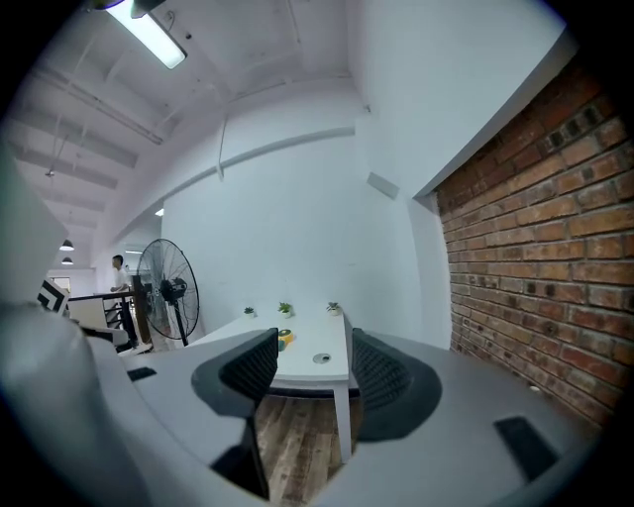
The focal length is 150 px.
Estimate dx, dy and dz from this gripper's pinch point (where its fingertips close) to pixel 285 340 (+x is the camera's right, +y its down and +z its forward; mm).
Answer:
(-132, 315, 497)

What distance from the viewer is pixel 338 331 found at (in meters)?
0.674

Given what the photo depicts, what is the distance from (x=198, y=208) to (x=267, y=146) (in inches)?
34.04

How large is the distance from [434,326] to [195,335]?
6.375ft

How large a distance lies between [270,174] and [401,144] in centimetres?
95.0

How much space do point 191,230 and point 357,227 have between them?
147.8cm

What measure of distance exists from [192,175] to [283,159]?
3.281 feet

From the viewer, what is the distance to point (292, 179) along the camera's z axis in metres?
1.040

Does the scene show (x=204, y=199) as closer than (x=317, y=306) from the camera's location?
No

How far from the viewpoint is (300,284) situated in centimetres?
98.9

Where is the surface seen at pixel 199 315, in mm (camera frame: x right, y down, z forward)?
(-1080, 539, 1114)

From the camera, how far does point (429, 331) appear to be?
2.296ft

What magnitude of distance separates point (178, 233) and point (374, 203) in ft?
6.023

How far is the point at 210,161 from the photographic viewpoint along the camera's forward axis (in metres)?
1.115

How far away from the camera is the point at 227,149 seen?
3.574 ft

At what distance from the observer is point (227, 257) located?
108.9cm

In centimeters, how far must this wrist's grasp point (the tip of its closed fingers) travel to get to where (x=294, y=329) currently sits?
74.8

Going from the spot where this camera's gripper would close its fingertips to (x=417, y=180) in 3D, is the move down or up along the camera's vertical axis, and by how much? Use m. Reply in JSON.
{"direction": "up", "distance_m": 0.468}

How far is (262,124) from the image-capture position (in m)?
1.053

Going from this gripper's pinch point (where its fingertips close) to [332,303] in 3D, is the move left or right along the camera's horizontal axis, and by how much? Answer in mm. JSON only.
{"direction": "right", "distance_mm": 100}

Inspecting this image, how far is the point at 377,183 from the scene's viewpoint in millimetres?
879

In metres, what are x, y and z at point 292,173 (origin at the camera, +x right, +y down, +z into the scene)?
(-0.187, -0.630, 1.043)

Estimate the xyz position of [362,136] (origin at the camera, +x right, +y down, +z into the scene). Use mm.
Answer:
(318, -861, 875)

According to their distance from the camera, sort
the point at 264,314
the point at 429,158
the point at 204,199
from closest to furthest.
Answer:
the point at 429,158
the point at 264,314
the point at 204,199

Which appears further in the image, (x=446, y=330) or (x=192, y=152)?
(x=192, y=152)

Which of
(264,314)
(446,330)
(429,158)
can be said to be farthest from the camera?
(264,314)

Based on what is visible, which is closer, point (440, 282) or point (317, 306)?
point (440, 282)
